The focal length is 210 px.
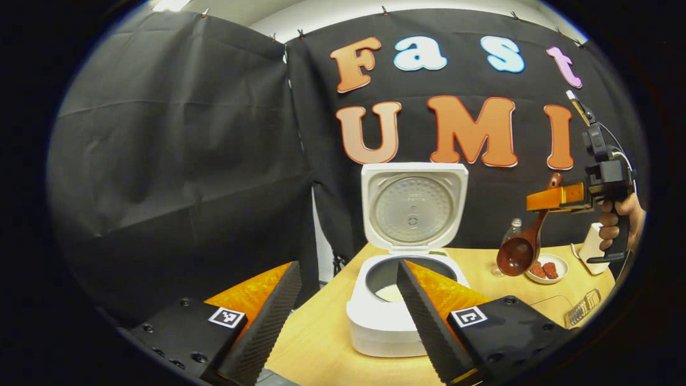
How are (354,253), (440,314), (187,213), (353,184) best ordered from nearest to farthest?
(440,314)
(187,213)
(353,184)
(354,253)

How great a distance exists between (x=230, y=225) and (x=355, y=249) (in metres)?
0.79

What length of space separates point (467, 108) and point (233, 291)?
2.800 ft

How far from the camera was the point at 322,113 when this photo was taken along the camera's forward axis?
101.3cm

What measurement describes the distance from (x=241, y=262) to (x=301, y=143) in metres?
0.76

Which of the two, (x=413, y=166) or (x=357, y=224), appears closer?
(x=413, y=166)

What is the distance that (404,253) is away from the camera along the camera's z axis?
0.50 m

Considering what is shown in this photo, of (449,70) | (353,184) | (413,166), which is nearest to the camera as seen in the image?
(413,166)

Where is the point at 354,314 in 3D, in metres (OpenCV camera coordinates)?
(0.017, 0.213, 0.257)

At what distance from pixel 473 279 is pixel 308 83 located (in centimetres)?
128.5

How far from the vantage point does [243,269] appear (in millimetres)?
698

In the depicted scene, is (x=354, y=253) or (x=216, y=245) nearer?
(x=216, y=245)

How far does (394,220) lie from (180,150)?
0.68 meters

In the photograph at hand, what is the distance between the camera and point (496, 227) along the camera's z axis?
62.6cm

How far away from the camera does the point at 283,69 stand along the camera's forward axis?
969mm

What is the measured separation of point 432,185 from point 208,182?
2.230 ft

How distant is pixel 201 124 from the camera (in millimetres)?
545

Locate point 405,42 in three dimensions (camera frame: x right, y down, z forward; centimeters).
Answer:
(28.7, -77.3, 63.6)

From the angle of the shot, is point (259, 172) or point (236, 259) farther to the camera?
point (259, 172)

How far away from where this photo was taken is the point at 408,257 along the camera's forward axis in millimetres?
478

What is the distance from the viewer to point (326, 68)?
892mm

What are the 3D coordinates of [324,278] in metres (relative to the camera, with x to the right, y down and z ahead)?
(-0.134, 0.701, 1.336)

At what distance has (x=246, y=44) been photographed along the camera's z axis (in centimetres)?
67.3
